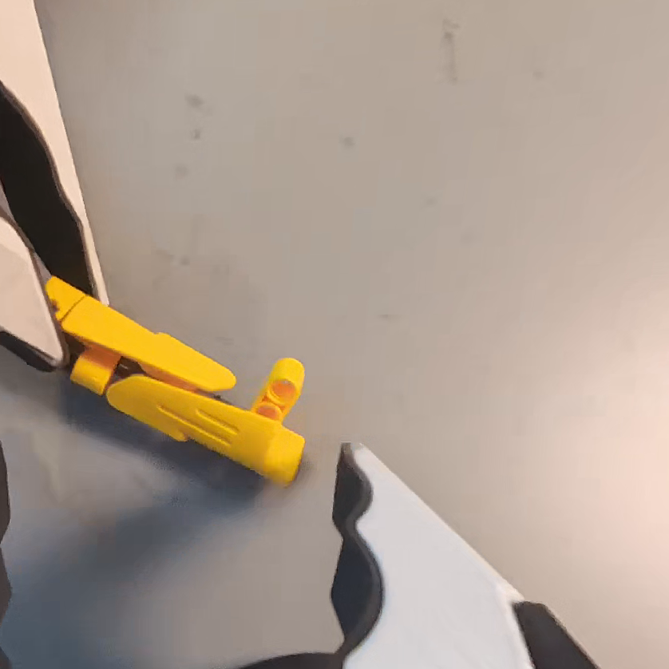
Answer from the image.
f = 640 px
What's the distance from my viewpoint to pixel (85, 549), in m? 0.142
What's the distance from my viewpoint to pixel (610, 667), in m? 0.164
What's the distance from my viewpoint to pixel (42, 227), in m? 0.139
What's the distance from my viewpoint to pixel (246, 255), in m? 0.173
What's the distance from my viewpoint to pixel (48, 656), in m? 0.132
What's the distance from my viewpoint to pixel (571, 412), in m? 0.180
